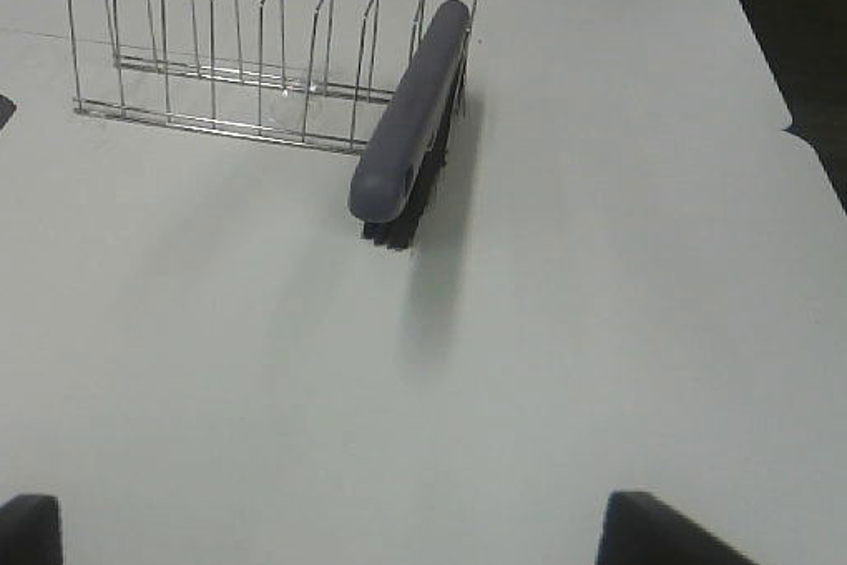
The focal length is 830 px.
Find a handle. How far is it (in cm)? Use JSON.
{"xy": [382, 181], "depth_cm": 41.4}
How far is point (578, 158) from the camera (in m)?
0.658
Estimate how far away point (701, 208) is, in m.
0.617
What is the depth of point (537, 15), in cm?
83.5
